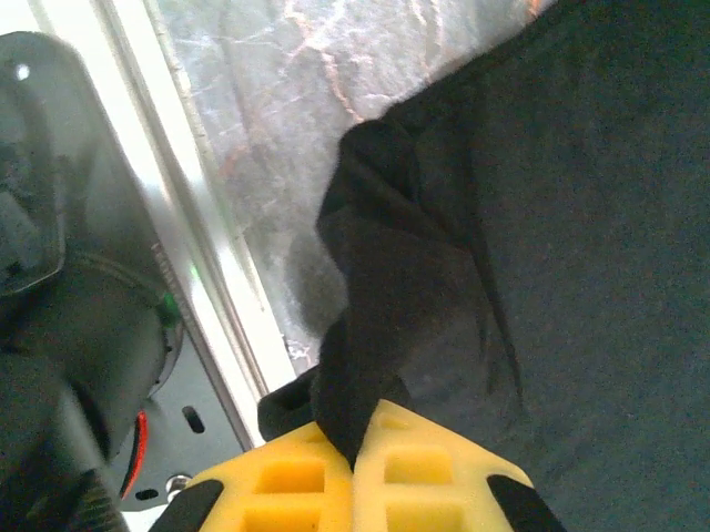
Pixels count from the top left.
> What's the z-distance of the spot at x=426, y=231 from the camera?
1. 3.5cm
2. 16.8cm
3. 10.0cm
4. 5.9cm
2.
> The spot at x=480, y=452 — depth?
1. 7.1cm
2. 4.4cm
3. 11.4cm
1.
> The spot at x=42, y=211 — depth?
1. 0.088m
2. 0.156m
2.
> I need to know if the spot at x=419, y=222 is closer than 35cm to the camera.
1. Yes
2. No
1.
